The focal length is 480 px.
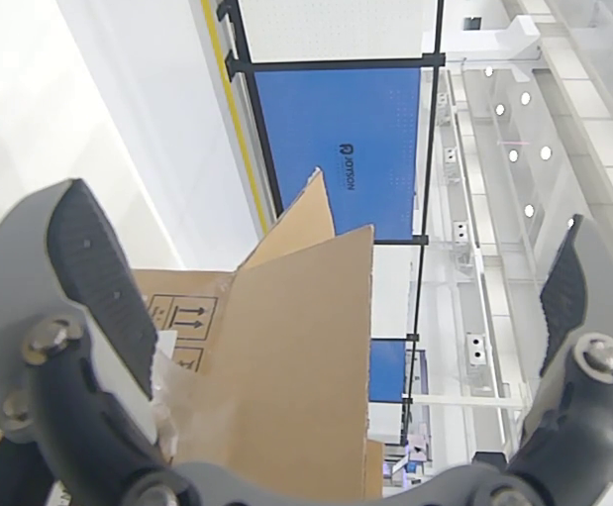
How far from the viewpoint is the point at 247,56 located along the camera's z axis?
2.500 meters

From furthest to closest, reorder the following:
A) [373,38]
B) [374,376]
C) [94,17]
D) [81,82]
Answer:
[374,376]
[373,38]
[94,17]
[81,82]

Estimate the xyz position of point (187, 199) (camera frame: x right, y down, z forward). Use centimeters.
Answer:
(-54.0, -24.6, 218.0)

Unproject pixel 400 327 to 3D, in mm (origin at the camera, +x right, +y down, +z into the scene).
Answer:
(866, 675, 4406)

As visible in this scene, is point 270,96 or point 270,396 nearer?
point 270,396

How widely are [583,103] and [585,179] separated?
1.232 m

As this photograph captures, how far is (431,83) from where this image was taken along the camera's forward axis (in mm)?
2480

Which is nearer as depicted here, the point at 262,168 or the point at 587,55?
the point at 262,168

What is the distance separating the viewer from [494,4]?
26.814 feet

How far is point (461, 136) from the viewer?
8687mm

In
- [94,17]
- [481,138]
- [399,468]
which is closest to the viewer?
[94,17]

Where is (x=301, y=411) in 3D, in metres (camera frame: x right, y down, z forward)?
(-0.002, 0.079, 0.249)

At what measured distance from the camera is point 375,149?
112.68 inches

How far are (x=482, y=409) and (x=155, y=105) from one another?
7.022 meters

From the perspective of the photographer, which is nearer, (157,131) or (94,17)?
(94,17)

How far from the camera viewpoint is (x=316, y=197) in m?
0.434

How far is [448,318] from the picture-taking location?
7313mm

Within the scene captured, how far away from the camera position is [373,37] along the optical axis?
2299 mm

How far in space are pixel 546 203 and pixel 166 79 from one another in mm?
8130

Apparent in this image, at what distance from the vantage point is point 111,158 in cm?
46.6

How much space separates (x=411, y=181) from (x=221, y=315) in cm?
283.5

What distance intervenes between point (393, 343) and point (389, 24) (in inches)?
123.75

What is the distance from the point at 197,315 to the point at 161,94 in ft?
5.731
